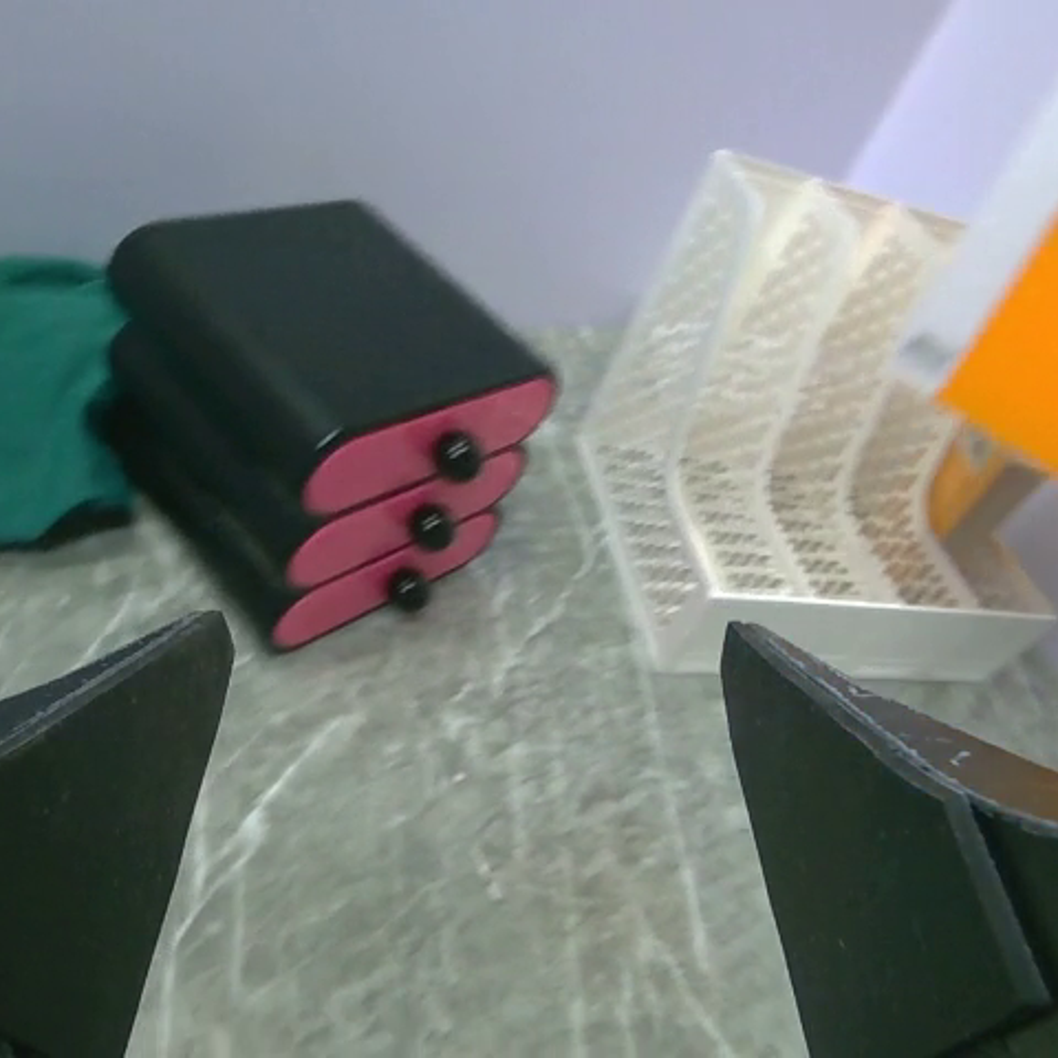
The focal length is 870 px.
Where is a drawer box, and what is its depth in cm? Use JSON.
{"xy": [316, 331], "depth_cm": 45.9}
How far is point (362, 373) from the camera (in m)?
0.448
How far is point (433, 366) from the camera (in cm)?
47.2
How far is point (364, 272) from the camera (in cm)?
51.4
